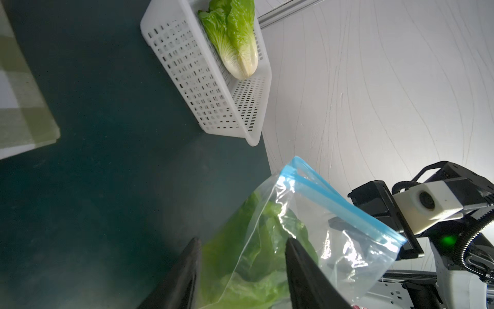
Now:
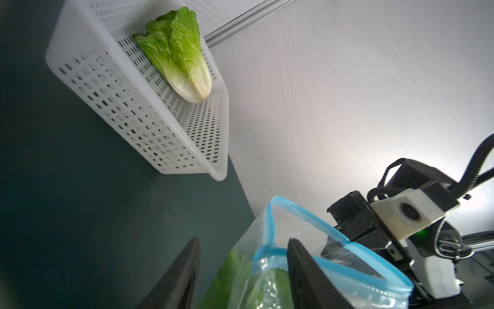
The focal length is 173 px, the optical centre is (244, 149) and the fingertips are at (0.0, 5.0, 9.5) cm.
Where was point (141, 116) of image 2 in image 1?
[200, 77]
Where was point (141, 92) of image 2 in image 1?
[204, 55]
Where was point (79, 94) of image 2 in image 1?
[157, 54]
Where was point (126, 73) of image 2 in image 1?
[196, 39]
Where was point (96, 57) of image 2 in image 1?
[176, 25]
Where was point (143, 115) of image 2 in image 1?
[201, 77]
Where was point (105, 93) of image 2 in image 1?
[177, 55]
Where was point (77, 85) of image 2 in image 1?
[157, 47]
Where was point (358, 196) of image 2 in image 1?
[381, 184]
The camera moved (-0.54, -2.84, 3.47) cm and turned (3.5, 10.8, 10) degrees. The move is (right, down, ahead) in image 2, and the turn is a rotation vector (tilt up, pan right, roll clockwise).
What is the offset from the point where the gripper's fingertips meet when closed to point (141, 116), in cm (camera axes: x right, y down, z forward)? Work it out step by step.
Match in image 1: (200, 77)
Lens distortion: small, but non-square pixels can throw off triangulation
Depth ~ 19.2 cm
Right of the camera ~ -11.4 cm
Down from the camera ~ -3.5 cm
From the fingertips = (right, down, depth) - fingertips = (-11.4, -3.5, 19.2) - (0.0, 5.0, 9.5) = (-11.4, -8.5, 9.7) cm
Between the fingers? no
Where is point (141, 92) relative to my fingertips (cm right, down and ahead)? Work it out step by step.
Match in image 1: (204, 55)
Lens distortion: small, but non-square pixels can throw off triangulation
Depth ~ 15.7 cm
Right of the camera ~ -9.4 cm
Down from the camera ~ -4.9 cm
From the fingertips = (right, down, depth) - fingertips = (-9.4, -4.9, 15.7) - (0.0, 5.0, 9.5) = (-9.4, -9.9, 6.2) cm
Between the fingers? no
